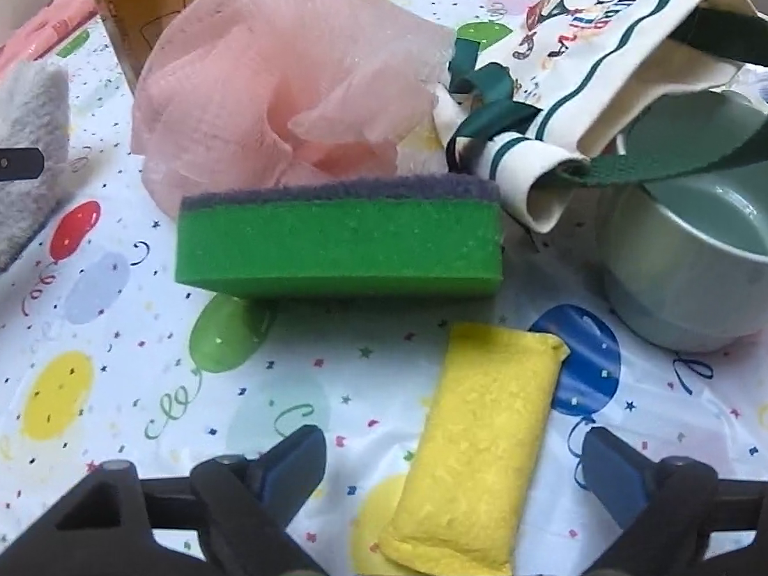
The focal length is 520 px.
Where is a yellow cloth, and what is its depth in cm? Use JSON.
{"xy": [454, 522], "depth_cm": 14.9}
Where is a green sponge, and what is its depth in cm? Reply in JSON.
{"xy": [424, 236], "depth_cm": 14.7}
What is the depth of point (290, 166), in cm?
17.3
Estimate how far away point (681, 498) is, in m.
0.08
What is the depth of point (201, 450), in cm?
17.7
